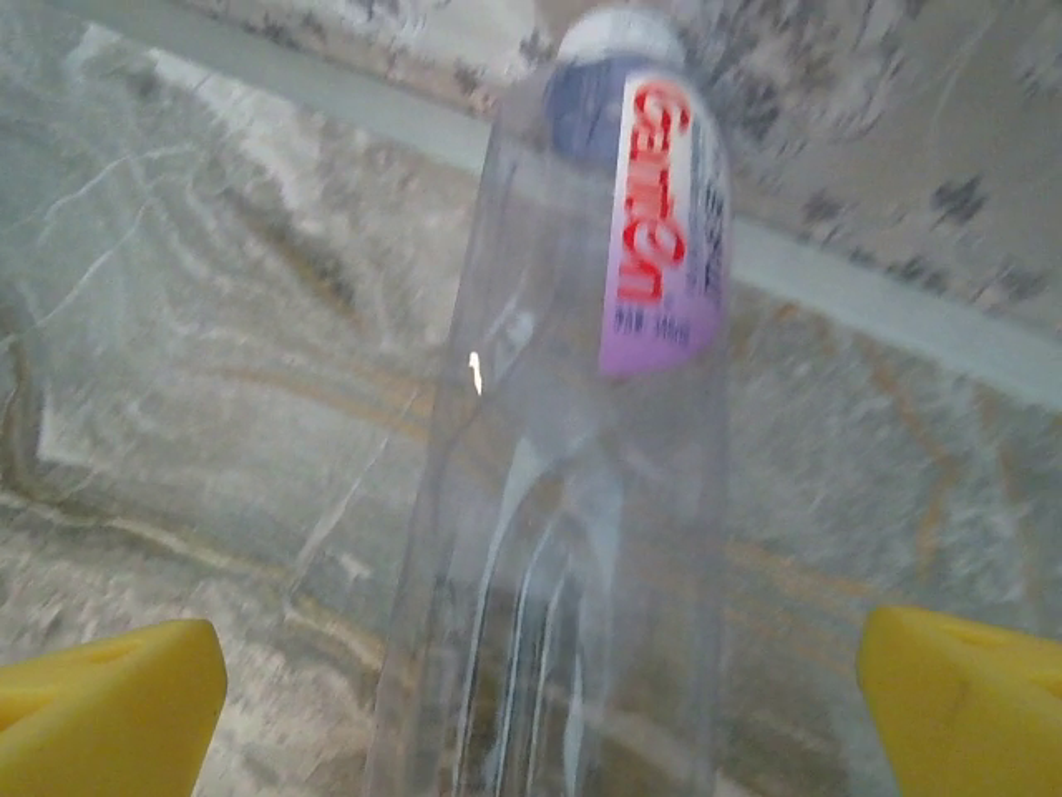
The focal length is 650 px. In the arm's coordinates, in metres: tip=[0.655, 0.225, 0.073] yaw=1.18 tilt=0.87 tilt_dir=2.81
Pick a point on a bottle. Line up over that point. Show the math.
Bottle: at (581, 498)
Going straight down, the gripper lands at: (557, 659)
Gap right in the image ≈ 0.007 m
Gap up in the image ≈ 0.034 m
Image right, in the arm's axes = (cos(yaw), sin(yaw)) = (cos(1.18), sin(1.18)) = (0.381, 0.925)
Image up, in the arm's axes = (-sin(yaw), cos(yaw)) = (-0.925, 0.381)
Move = gap right * image right + gap up * image up = 0.007 * (0.381, 0.925) + 0.034 * (-0.925, 0.381) = (-0.029, 0.019) m
Target = tip + move = (0.655, 0.225) + (-0.029, 0.019) = (0.626, 0.244) m
Length of the move = sqrt((-0.029)^2 + 0.019^2) = 0.035 m
Lined up already (within 0.02 m)? 0.035 >= 0.02, so no
